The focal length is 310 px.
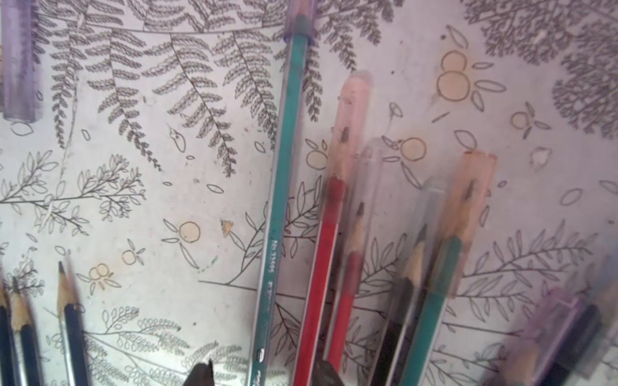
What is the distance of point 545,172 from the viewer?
12.1 cm

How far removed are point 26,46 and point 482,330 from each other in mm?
202

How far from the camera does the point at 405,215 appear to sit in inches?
4.65

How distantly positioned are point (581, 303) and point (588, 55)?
0.076 metres

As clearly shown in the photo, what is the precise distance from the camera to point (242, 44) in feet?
0.384

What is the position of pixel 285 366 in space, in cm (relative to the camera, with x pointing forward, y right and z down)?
(11.6, -1.0, 6.2)

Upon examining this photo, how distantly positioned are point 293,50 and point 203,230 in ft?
0.236

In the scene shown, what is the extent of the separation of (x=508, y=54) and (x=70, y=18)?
0.546ft

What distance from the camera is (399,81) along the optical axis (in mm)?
119

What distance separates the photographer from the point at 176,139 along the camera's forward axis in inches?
4.55

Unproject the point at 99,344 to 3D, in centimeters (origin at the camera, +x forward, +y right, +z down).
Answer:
(11.3, -8.7, 5.9)

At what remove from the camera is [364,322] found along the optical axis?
0.385 ft

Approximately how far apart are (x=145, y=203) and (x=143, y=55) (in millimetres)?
55

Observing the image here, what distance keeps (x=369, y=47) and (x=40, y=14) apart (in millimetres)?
133

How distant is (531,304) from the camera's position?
12.0 cm

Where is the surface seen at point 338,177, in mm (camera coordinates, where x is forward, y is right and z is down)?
(117, 10, -5)

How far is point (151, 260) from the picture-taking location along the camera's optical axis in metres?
0.115

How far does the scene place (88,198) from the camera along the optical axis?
114 millimetres
